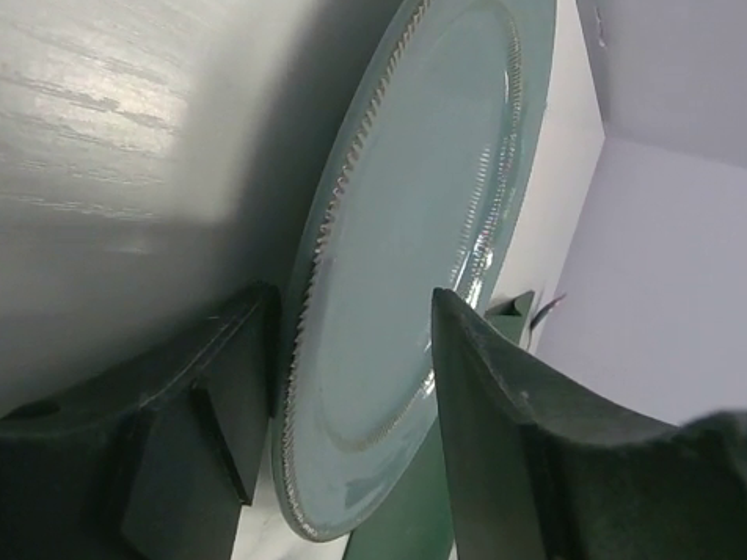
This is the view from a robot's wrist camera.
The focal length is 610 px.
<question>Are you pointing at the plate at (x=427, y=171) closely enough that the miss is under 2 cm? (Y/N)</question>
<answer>N</answer>
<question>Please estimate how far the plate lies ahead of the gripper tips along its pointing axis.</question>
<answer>roughly 7.1 cm</answer>
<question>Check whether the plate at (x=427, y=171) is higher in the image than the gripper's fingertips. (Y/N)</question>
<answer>Y</answer>
